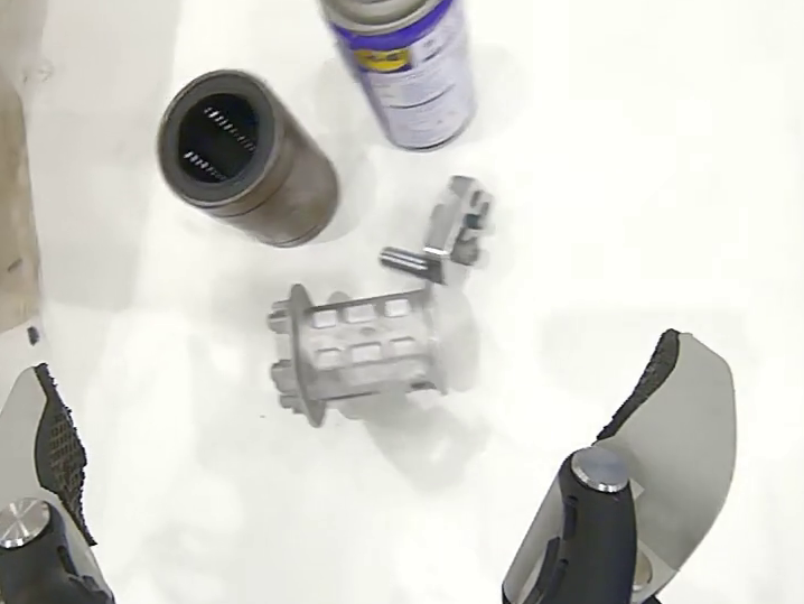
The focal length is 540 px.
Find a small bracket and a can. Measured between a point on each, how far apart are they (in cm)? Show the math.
Small bracket: at (457, 229), depth ≈ 21.1 cm
Can: at (398, 45), depth ≈ 15.7 cm
Difference in the image plane ≈ 5.3 cm
Depth difference = 21.1 - 15.7 = 5.4 cm
Total distance = sqrt(difference in the image plane^2 + depth difference^2) = sqrt(5.3^2 + 5.4^2) = 7.6 cm
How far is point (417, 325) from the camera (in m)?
0.189
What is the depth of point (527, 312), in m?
0.225
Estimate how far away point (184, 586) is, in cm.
25.7
